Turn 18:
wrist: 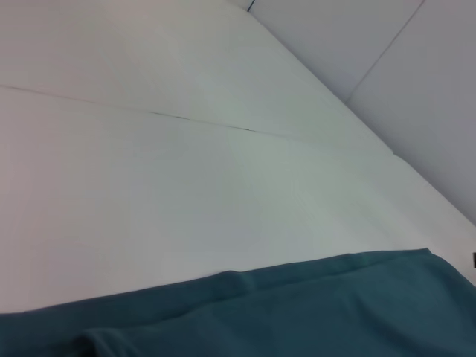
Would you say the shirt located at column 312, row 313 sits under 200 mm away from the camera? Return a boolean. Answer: False
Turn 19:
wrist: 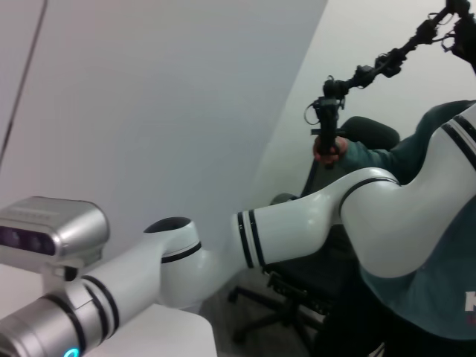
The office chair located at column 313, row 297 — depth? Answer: Approximately 1945 mm.
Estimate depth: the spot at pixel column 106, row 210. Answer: About 735 mm from the camera.
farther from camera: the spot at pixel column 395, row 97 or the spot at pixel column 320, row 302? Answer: The spot at pixel column 395, row 97, I'd say.
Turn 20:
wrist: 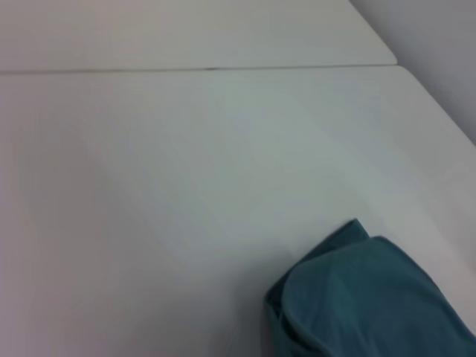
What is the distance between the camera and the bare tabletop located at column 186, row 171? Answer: It's roughly 352 mm from the lens.
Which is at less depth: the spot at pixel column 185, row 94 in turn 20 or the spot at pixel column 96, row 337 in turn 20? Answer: It looks like the spot at pixel column 96, row 337 in turn 20 is nearer.
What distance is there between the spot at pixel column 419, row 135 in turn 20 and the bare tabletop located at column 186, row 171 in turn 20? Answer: approx 417 mm
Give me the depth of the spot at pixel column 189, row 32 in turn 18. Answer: Its depth is about 779 mm.
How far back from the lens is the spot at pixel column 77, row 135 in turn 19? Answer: Looks like 692 mm.
